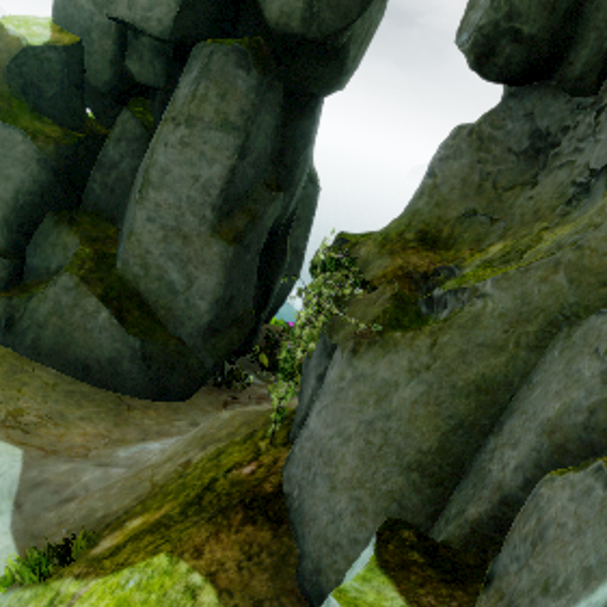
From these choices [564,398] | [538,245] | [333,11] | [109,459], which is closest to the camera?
[564,398]

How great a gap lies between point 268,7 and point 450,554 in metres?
10.3

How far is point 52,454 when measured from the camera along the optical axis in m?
9.88

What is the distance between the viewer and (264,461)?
23.1 feet

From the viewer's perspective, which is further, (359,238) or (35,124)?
(35,124)

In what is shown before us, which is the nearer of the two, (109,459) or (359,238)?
(359,238)

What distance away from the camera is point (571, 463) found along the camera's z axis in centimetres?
418

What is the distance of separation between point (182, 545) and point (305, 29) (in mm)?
9135

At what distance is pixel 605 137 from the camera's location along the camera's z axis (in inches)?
269

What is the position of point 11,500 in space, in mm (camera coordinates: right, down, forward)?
(-3750, 2490, 8618)

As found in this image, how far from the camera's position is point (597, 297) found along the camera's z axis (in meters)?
5.29

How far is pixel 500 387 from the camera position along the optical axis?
17.4 feet

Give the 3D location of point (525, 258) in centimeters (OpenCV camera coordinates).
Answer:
(184, -42, 619)

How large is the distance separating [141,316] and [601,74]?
844cm

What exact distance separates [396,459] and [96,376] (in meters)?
8.19

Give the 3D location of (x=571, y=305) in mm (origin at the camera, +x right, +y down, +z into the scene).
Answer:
(1891, -16, 5359)

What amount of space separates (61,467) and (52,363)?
12.4 ft

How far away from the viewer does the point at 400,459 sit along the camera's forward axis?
5484 millimetres

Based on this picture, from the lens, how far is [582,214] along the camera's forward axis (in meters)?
6.38

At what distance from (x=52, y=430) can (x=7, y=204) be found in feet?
18.0

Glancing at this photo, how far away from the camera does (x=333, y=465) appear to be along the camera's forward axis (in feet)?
19.6

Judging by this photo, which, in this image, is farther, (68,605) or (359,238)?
(359,238)

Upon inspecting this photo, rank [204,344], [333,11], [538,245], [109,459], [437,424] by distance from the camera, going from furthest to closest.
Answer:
[204,344], [333,11], [109,459], [538,245], [437,424]
